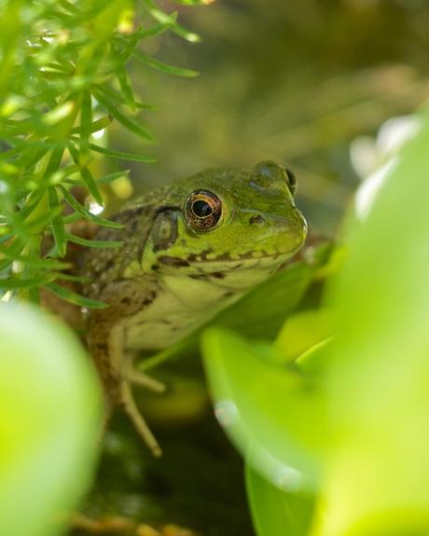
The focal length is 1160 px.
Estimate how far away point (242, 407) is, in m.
0.176
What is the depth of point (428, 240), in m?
0.171
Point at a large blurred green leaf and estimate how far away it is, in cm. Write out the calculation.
Position in the image: (266, 410)
Opposite edges: (214, 328), (314, 487)
Apparent size = √((314 − 214)² + (487 − 328)²) = 188 px
Actual size ≈ 2.9 cm
Depth = focal length × actual size ÷ apparent size = 1160 × 2.9 ÷ 188 = 17.9 cm
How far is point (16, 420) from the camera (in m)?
0.164
